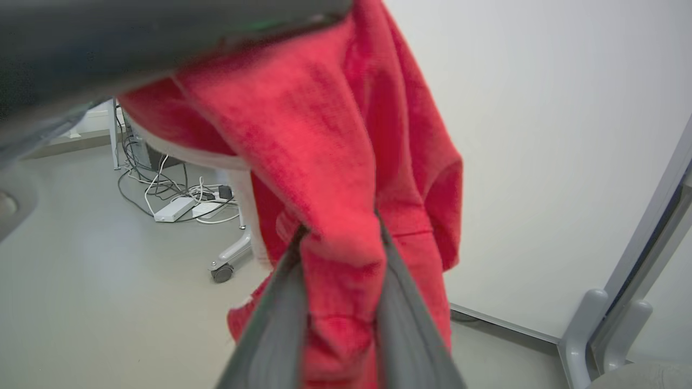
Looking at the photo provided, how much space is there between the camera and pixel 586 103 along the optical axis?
447 mm

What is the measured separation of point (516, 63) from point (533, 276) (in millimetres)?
459

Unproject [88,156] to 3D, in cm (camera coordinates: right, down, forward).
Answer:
(-194.1, -28.1, 194.7)

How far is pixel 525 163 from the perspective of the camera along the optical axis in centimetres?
52.2

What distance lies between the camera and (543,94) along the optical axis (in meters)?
0.47

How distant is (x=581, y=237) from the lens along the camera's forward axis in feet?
1.71

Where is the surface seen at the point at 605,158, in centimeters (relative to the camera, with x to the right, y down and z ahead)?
(47.9, -6.4, 46.1)

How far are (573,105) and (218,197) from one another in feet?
4.64

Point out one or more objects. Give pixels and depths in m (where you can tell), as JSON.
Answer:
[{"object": "garment", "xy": [324, 135]}, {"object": "floor", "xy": [81, 281], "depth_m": 0.817}, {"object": "white partition", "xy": [540, 135], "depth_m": 0.495}]

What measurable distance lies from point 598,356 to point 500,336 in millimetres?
211

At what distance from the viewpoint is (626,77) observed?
410 mm

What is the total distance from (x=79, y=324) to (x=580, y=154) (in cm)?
124.7

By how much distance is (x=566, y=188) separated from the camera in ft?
1.65

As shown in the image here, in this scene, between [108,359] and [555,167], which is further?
[108,359]

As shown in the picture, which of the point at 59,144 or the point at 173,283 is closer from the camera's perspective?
the point at 173,283

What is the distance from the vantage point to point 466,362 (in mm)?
635

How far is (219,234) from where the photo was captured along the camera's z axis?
110.0 centimetres

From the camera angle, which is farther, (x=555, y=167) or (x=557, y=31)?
(x=555, y=167)
